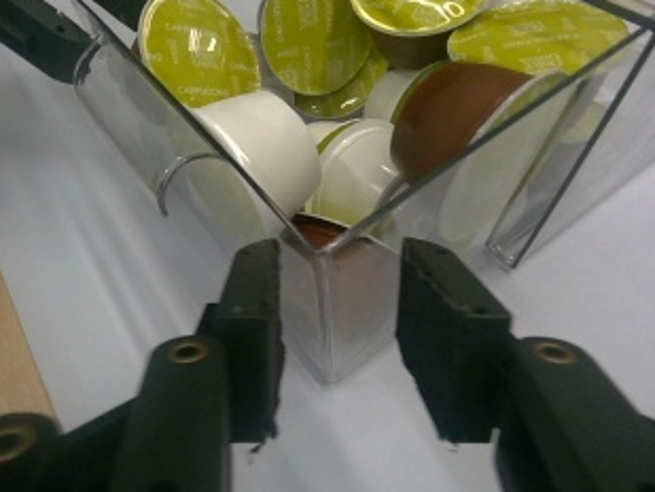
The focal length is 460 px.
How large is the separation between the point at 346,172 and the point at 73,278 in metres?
0.13

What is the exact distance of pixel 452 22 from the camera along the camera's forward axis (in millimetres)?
164

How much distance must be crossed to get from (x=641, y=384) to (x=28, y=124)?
0.33 meters

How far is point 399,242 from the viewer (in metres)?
0.09

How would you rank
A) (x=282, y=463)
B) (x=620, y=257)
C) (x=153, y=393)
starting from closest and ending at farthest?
(x=153, y=393) < (x=282, y=463) < (x=620, y=257)

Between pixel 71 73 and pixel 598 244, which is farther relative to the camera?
pixel 598 244

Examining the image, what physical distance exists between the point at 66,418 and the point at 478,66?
18.3cm

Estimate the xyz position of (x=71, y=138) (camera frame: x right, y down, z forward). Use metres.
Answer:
(-0.146, -0.061, 0.253)

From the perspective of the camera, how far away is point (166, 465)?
0.05 meters

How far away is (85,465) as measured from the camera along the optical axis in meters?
0.06

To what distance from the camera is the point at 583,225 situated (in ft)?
0.71

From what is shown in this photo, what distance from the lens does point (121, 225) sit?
217 mm

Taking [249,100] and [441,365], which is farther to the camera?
[249,100]

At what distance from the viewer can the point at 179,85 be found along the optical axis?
157mm

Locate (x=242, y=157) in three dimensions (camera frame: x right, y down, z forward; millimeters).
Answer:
(-24, -24, 127)

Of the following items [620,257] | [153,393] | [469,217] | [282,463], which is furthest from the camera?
[620,257]

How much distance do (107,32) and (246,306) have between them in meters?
0.11

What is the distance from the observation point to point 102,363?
0.18 metres

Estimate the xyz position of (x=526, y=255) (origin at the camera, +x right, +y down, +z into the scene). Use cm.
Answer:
(8.5, 0.4, 20.1)

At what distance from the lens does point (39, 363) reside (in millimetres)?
177

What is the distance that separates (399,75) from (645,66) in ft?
0.29

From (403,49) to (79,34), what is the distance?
11.7 centimetres

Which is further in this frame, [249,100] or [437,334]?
[249,100]
